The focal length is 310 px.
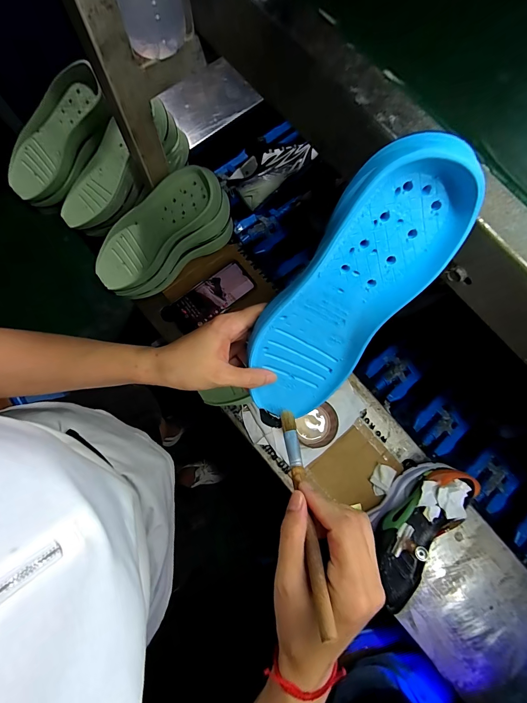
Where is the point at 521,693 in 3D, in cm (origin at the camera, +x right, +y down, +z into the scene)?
(45.2, 59.9, 54.9)

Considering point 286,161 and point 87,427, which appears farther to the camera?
point 286,161

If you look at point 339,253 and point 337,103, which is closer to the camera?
point 339,253

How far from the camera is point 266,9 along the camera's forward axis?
0.28m

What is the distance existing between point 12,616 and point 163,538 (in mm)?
208

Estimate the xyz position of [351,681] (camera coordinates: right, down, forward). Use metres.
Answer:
(0.193, 0.726, 0.688)

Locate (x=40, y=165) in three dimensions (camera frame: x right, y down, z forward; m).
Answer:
(-0.409, -0.341, 0.574)

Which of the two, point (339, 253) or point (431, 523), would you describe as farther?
point (431, 523)

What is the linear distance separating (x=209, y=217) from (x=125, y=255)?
16.7 centimetres

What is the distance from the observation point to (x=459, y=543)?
565 millimetres

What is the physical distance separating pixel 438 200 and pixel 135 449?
39.8cm

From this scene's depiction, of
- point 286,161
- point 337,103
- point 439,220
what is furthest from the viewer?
point 286,161

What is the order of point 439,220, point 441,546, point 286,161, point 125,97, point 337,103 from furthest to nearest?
point 286,161, point 441,546, point 125,97, point 337,103, point 439,220

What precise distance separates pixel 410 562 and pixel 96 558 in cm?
50.7

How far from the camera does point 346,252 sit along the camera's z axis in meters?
0.23

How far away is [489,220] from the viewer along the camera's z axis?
0.820 feet

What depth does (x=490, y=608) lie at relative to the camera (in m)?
0.55

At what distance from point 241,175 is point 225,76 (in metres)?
0.22

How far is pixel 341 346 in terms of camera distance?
28.4 cm

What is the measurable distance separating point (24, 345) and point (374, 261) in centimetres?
30.7

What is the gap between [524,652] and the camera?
0.54m

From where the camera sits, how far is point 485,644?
0.54 metres

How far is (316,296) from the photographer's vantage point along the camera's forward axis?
25.3cm
